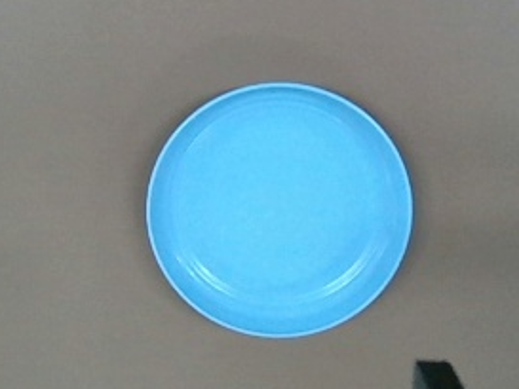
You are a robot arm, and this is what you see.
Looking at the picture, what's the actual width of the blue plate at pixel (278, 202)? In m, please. My estimate is 0.200 m.
